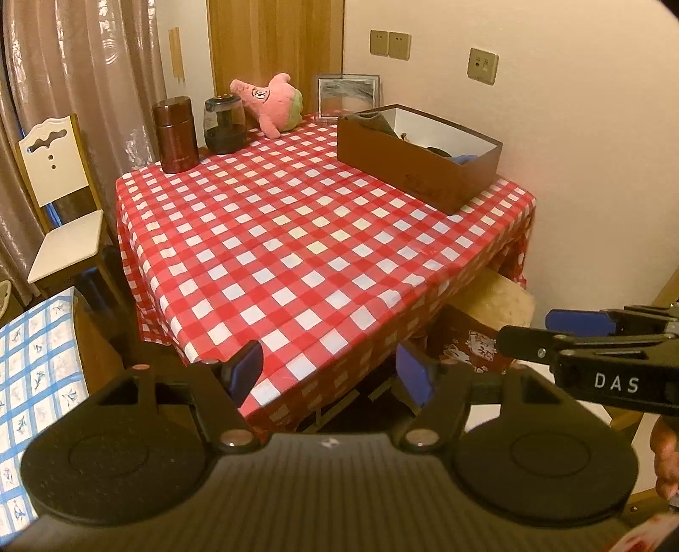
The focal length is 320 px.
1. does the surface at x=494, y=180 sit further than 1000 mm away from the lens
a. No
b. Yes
a
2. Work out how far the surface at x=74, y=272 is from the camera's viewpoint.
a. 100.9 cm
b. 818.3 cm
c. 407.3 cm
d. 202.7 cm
a
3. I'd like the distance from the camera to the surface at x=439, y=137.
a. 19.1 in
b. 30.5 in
b
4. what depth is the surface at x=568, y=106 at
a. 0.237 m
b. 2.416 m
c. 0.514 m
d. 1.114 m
c
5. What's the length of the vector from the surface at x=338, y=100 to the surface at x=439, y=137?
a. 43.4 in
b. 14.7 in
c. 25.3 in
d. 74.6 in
b
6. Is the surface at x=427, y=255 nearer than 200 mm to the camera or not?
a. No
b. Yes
a
